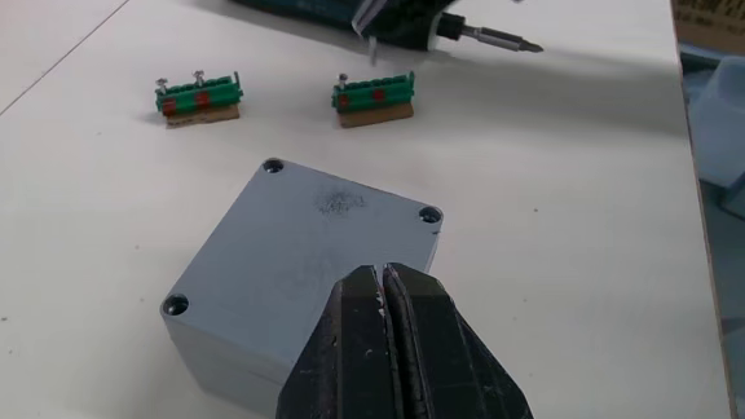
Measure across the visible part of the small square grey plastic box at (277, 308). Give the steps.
True size ≈ 9.5 cm
Opposite edges: (216, 394), (366, 186)
Size in pixels = √((366 − 216)² + (394 − 186)²) = 256 px
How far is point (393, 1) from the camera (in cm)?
26.2
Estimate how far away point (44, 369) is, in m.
0.20
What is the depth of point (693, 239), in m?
0.25
